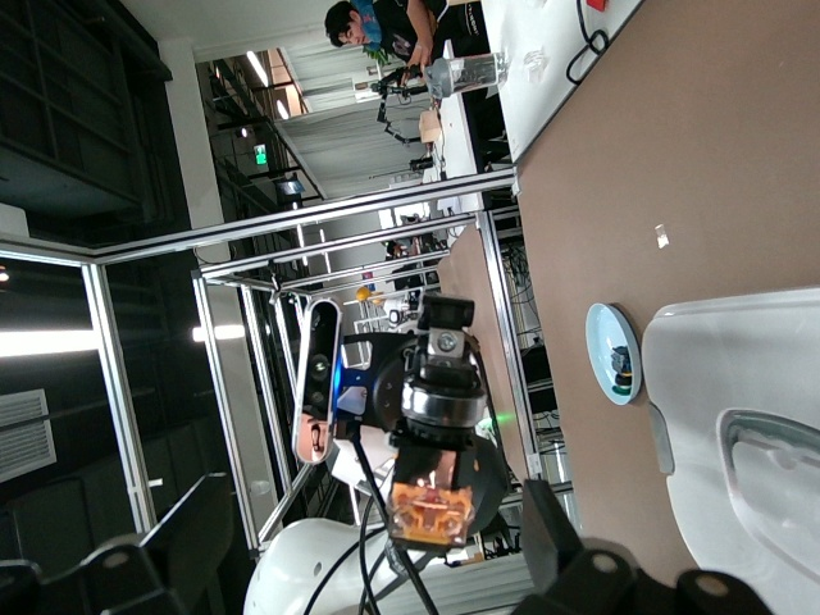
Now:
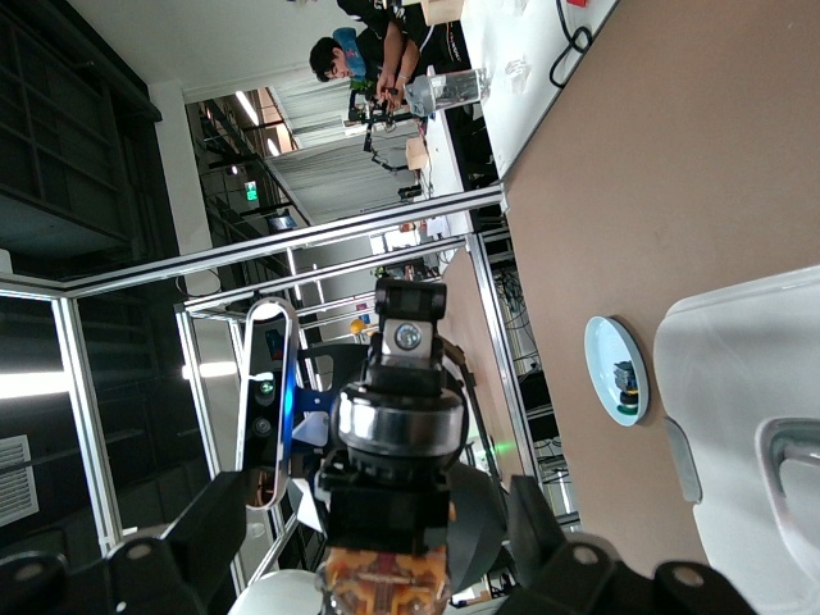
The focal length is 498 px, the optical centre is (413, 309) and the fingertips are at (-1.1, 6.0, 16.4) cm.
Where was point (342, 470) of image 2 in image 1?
[402, 434]
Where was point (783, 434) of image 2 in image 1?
[737, 422]
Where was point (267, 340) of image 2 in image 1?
[324, 330]
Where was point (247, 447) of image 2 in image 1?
[304, 413]
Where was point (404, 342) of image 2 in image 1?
[444, 346]
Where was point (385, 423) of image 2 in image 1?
[434, 404]
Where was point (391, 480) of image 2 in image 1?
[438, 442]
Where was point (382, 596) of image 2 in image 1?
[428, 516]
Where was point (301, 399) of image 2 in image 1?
[346, 376]
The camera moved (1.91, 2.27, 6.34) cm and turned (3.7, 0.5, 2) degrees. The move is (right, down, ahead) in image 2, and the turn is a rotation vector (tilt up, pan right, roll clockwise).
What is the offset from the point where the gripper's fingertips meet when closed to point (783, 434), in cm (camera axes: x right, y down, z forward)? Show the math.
In image 1: (737, 422)
Lens distortion: small
Corrected for the turn = (737, 422) rotated by (-3.7, -0.5, -2) degrees = (740, 444)
Disparity in x = 740 − 783 = -43 px
Pixels from centre = 740 − 413 = 327 px
Depth = (focal length × move right − pixels from centre × move ahead) / disparity = (498 × 1.91 − 327 × 6.34) / (-43) = (951.18 − 2073.18) / (-43) = -1122 / (-43) = 26.1 cm
Right of the camera ≈ 19.7 cm
Down from the camera ≈ 6.6 cm
Offset = (right, down, depth) − fingertips = (19.7, 6.6, 26.1) − (-1.1, 6.0, 16.4) = (20.8, 0.6, 9.7) cm
If I closed now, would that point be between the fingertips? no
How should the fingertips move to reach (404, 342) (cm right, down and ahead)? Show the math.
In image 1: (444, 346)
Lens distortion: small
Corrected for the turn = (444, 346) rotated by (-3.7, -0.5, -2) degrees = (442, 377)
Disparity in x = 442 − 404 = 38 px
Pixels from centre = 442 − 413 = 29 px
Depth = (focal length × move right − pixels from centre × move ahead) / disparity = (498 × 1.91 − 29 × 6.34) / 38 = (951.18 − 183.86) / 38 = 767.32 / 38 = 20.2 cm
Right of the camera = (x − centre x) × depth / focal length = (404 − 413) × 20.2 / 498 = -0.4 cm
Down from the camera = (y − centre y) × depth / focal length = (342 − 309) × 20.2 / 498 = 1.3 cm
Offset = (right, down, depth) − fingertips = (-0.4, 1.3, 20.2) − (-1.1, 6.0, 16.4) = (0.7, -4.7, 3.8) cm
If I closed now, would that point be between the fingertips? no
